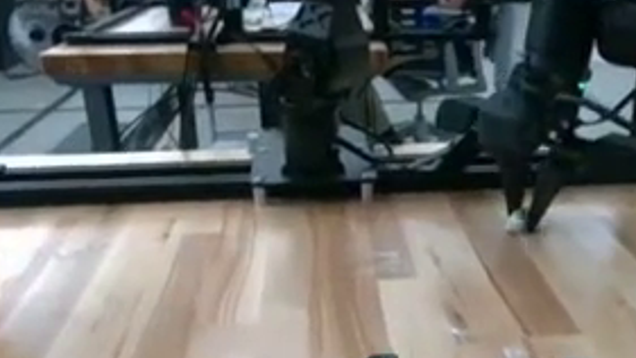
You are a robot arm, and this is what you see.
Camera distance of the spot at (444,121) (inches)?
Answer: 26.2 inches
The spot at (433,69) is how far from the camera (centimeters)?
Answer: 243.9 centimeters
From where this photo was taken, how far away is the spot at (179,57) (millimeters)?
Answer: 1684 millimeters
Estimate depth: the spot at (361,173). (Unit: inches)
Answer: 29.7 inches
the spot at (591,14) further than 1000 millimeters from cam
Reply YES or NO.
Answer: NO
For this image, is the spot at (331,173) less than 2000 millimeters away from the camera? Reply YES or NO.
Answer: YES
